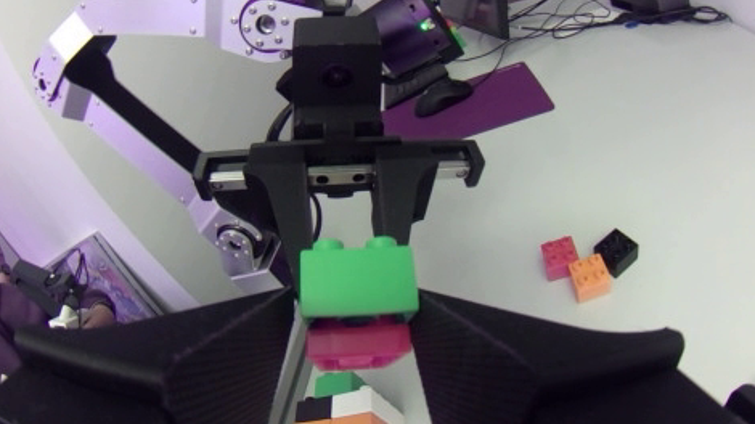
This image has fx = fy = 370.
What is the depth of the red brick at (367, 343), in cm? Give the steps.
True span ≈ 3.1 cm
Edge pixels: (305, 345), (410, 342)
Apparent span = sqrt((410 - 305)^2 + (345 - 342)^2) = 105 px
Depth = focal length * true span / apparent span = 370 * 3.1 / 105 = 10.9 cm
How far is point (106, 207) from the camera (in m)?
1.023
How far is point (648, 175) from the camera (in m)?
0.304
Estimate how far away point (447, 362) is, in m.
0.093
